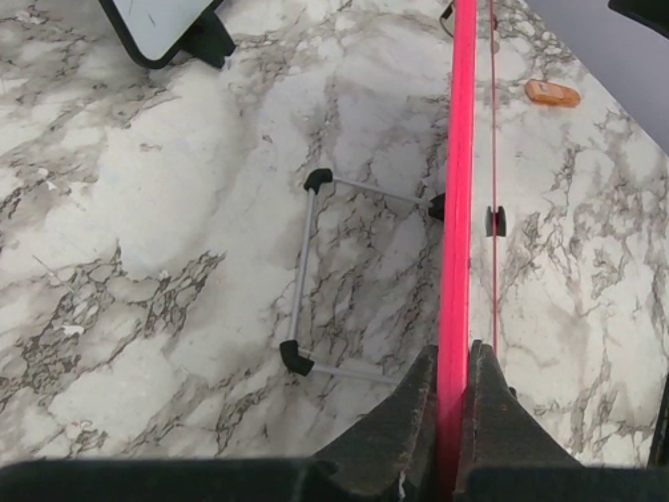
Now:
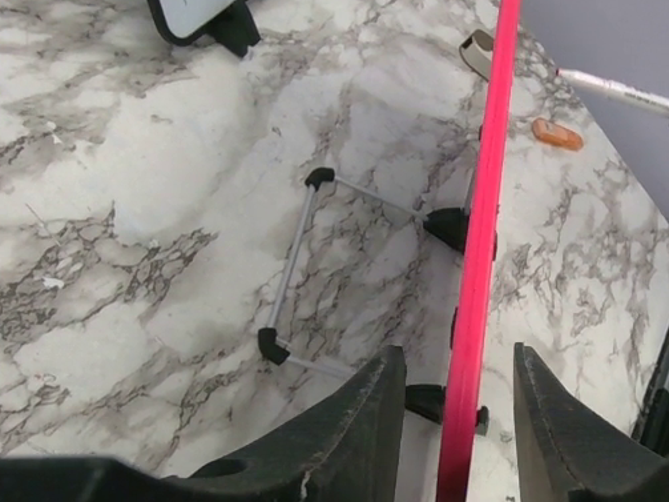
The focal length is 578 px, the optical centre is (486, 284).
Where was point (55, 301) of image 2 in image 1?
[78, 348]
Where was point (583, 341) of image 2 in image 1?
[604, 302]
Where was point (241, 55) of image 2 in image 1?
[219, 66]
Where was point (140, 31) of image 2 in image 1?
[114, 59]
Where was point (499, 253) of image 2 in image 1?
[508, 227]
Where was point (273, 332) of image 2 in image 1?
[294, 343]
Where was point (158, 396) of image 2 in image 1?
[193, 424]
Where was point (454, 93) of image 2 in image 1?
[441, 68]
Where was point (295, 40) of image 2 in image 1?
[272, 40]
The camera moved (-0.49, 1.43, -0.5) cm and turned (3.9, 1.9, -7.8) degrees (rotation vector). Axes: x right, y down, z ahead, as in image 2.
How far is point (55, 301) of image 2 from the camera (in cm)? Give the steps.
Match in image 1: (78, 348)
Lens distortion: too large to triangulate
Depth: about 29.2 cm
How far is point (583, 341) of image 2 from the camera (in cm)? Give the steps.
Match in image 1: (604, 302)
Lens distortion: small
Without the rotation = (604, 302) rotated by (-3.9, -1.9, 7.8) degrees = (579, 356)
Shift in y = 356 - 341 = 15 px
Pixels from centre = 356 - 284 = 72 px
Depth = (focal length * move down - pixels from centre * move ahead) / shift = (578 * 1.43 - 72 * (-0.5)) / 15 = (826.54 - (-36)) / 15 = 862.54 / 15 = 57.5 cm
